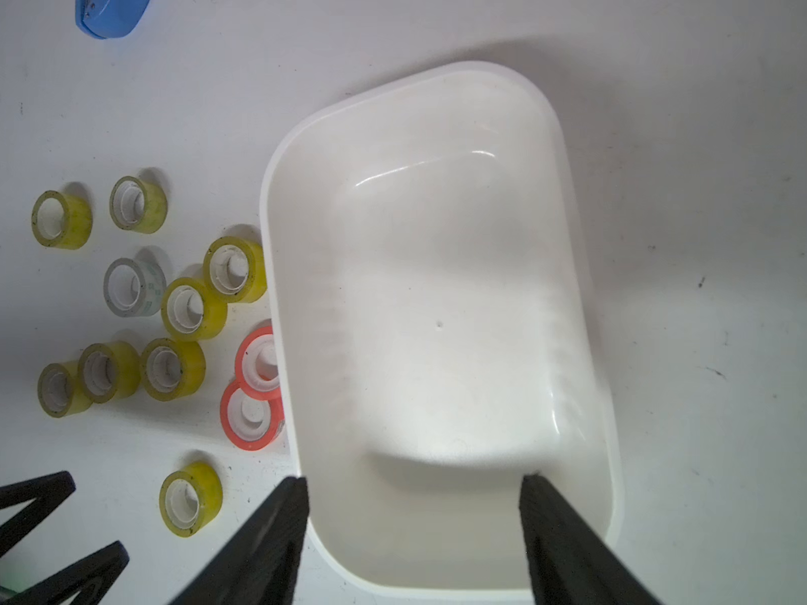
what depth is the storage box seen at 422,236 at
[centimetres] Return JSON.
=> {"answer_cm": 24}
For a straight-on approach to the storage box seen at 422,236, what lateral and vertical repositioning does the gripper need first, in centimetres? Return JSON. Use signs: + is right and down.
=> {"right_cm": 1, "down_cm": -2}
